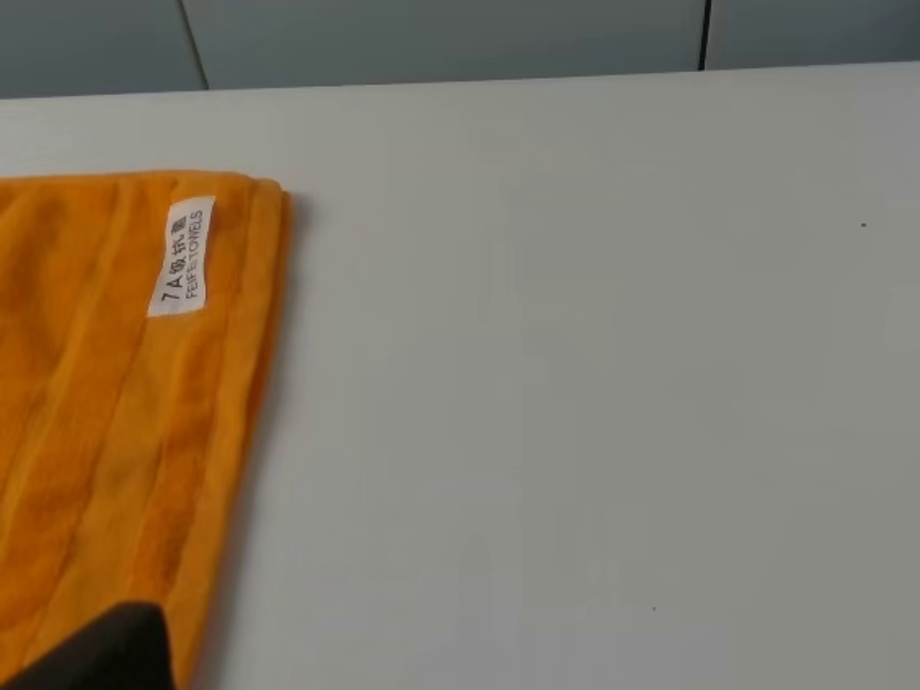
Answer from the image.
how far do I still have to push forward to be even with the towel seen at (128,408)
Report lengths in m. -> About 0.313 m
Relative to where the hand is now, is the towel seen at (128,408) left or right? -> Left
